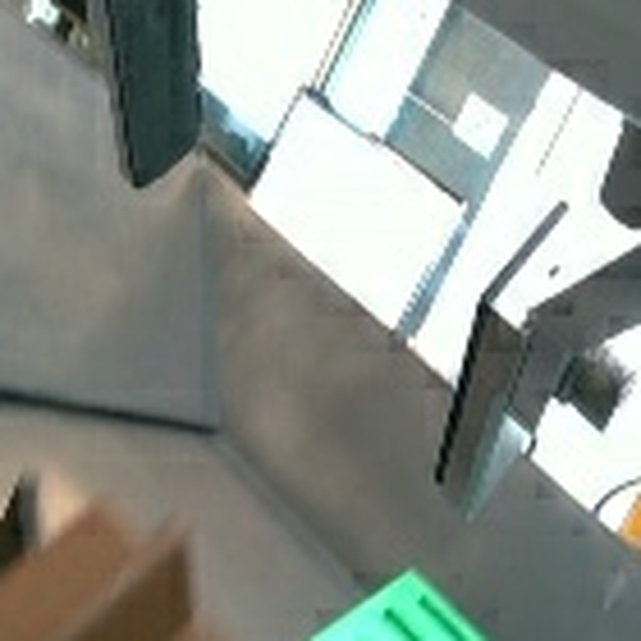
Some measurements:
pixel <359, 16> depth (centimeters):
297
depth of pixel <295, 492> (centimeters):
61
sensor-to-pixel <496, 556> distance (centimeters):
56
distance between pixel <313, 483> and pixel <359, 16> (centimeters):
257
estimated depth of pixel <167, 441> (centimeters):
54
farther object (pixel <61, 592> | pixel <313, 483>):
pixel <313, 483>
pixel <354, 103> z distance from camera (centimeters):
292
